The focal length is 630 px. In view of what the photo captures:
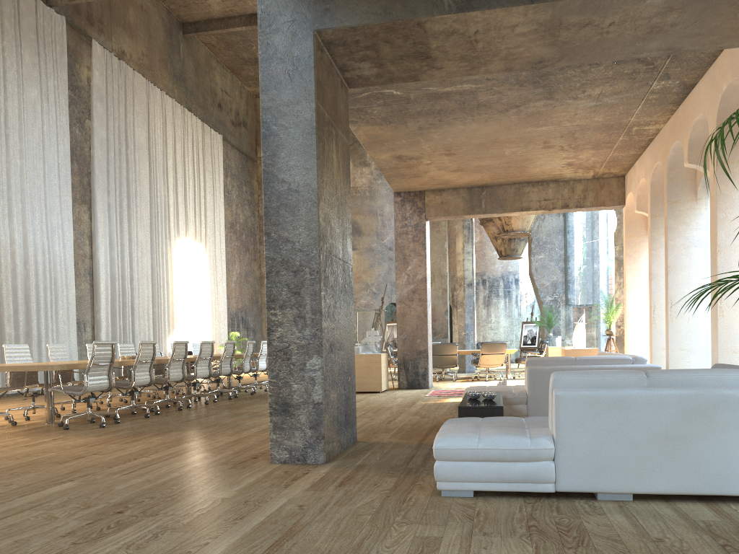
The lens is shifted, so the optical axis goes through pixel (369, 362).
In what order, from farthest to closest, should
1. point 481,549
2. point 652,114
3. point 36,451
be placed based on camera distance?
1. point 652,114
2. point 36,451
3. point 481,549

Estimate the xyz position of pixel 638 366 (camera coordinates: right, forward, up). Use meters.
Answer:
(2.79, 6.58, -0.03)

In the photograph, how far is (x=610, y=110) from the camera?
8206 mm

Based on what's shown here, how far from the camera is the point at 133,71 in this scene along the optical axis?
17626 millimetres

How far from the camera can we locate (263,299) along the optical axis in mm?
27375

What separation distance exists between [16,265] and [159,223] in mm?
6124

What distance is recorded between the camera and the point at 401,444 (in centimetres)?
568

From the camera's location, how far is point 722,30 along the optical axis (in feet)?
16.1

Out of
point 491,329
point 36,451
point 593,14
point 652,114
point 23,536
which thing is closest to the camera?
point 23,536

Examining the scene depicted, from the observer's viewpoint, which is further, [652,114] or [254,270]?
[254,270]

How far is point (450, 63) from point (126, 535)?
14.6 feet

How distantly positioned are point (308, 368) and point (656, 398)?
8.07 ft

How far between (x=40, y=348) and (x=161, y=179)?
733 centimetres

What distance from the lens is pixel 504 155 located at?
10.1m

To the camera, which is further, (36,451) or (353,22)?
(36,451)

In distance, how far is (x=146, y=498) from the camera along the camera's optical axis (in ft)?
12.7

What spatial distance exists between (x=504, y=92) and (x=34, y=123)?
1100 cm

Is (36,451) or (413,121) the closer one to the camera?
(36,451)

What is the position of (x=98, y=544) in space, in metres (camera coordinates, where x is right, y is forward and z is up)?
(-1.26, 2.96, -0.85)

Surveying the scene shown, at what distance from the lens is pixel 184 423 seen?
304 inches

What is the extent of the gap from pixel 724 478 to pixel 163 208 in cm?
1829

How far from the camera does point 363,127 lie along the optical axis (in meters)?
8.61

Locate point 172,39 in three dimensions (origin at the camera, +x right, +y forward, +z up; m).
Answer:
(-6.25, 20.08, 10.24)
